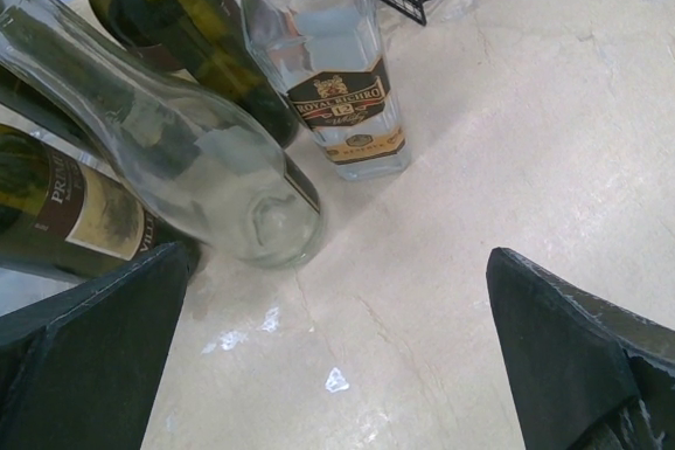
<question>how much distance between gripper fingers and the gold-and-dark label near (339,98)
A rough figure will do.</question>
<answer>About 163 mm from the gold-and-dark label near (339,98).</answer>
<question>Horizontal alignment with the bottle near (308,8) requires moving which way, left or right?</question>
<answer>Hmm, left.</answer>
<question>Give the along-axis distance from the fingertip plane to the bottle near (308,8). A rough figure will do.</question>
<answer>136 mm.</answer>
